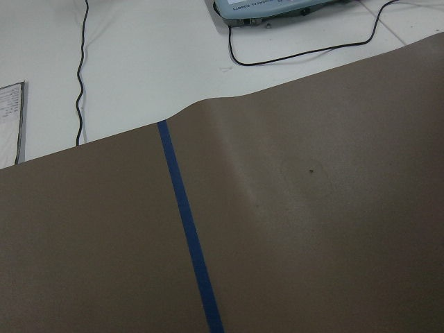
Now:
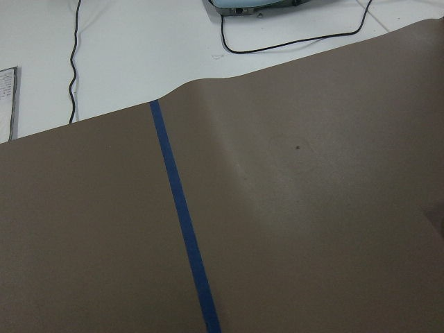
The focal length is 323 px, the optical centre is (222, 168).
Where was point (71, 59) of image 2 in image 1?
[78, 73]
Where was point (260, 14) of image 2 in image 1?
[268, 25]
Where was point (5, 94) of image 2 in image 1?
[12, 110]
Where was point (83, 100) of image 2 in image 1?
[91, 116]
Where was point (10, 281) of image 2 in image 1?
[17, 314]
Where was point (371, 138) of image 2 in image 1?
[388, 160]
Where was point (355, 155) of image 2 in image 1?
[372, 179]
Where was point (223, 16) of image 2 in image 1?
[231, 27]
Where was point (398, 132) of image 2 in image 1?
[416, 154]
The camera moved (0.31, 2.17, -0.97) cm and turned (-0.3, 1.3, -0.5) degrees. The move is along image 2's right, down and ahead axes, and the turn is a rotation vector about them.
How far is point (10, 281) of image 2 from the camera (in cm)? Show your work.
Same point in image 1: (17, 314)
Lens distortion: small
Corrected for the turn = (17, 314) rotated by (0.3, -1.3, 0.5) degrees = (6, 312)
Disparity in y = 312 - 281 = 31 px
Pixels from centre = 312 - 168 = 144 px
Depth = (focal length * move down - pixels from centre * move ahead) / disparity = (323 * 2.17 - 144 * (-0.97)) / 31 = (700.91 - (-139.68)) / 31 = 840.59 / 31 = 27.1 cm
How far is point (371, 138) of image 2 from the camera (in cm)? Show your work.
Same point in image 1: (388, 160)
Lens distortion: small
Corrected for the turn = (388, 160) rotated by (0.3, -1.3, 0.5) degrees = (379, 160)
Disparity in y = 160 - 138 = 22 px
Pixels from centre = 160 - 168 = -8 px
Depth = (focal length * move down - pixels from centre * move ahead) / disparity = (323 * 2.17 - (-8) * (-0.97)) / 22 = (700.91 - 7.76) / 22 = 693.15 / 22 = 31.5 cm
